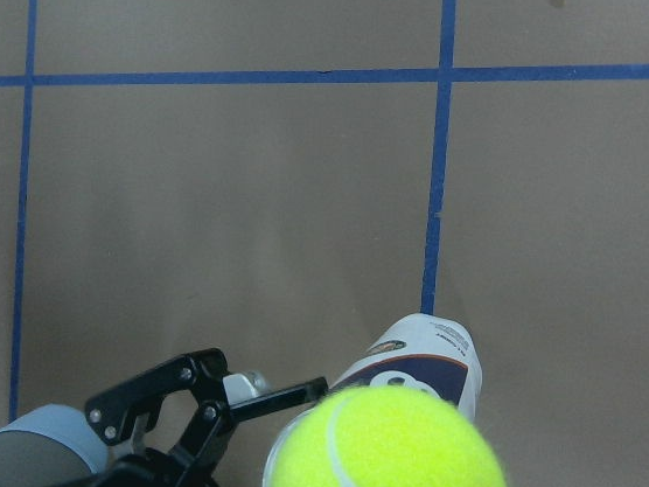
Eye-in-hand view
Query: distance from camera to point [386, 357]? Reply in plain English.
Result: Point [386, 357] sits about 273 mm away.
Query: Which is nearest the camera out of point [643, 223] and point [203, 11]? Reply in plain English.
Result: That would be point [643, 223].
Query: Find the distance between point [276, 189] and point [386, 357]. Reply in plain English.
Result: Around 210 mm, point to point.
